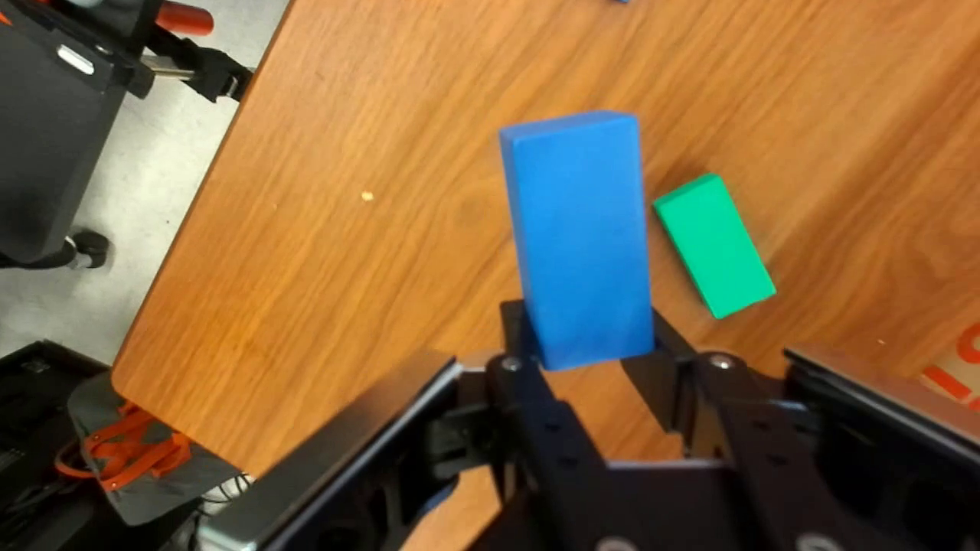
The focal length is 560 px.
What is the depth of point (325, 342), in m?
0.302
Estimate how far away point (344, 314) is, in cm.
29.5
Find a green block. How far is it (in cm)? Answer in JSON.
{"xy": [715, 249], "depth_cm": 24.2}
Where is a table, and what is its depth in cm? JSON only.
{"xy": [382, 291], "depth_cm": 28.8}
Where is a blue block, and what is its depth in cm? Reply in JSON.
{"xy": [585, 237], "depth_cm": 13.8}
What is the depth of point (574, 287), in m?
0.142
